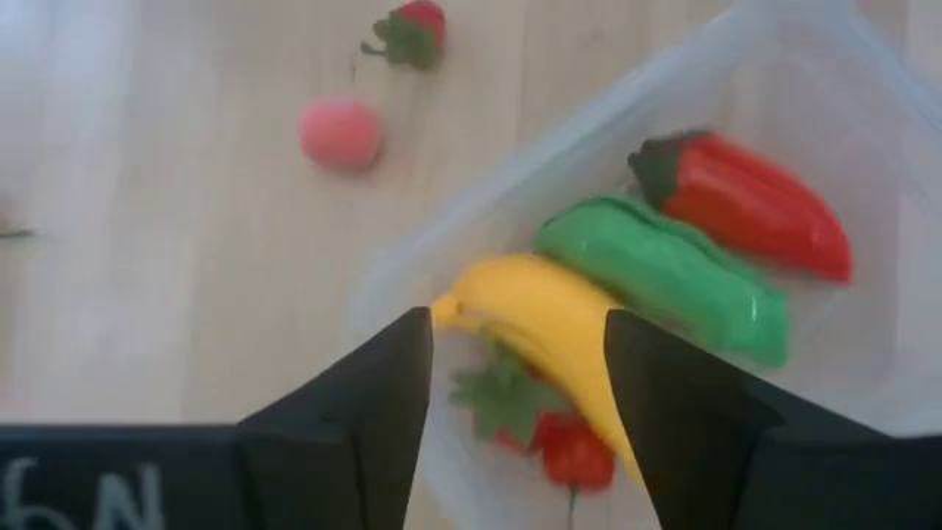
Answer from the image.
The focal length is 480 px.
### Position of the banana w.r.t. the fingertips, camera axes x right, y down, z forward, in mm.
15, 3, 46

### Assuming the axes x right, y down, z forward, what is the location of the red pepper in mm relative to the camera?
93, -17, 154

